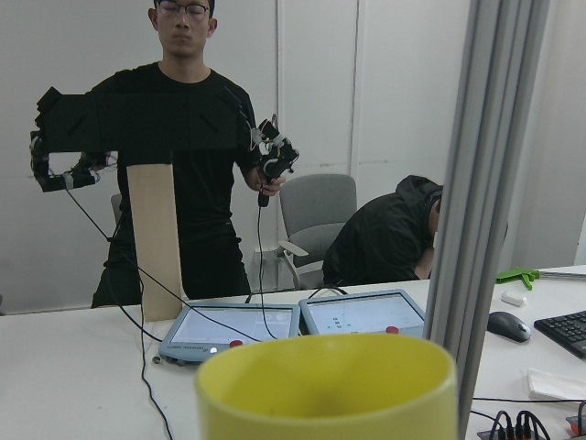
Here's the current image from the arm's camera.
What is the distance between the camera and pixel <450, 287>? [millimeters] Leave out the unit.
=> 446
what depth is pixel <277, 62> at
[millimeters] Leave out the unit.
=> 2264
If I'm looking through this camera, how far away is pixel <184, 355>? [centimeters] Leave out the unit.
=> 89.2
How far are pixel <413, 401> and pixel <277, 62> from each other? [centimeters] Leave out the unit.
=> 235.0
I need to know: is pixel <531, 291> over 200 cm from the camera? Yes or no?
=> no
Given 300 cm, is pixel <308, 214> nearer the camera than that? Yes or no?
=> yes
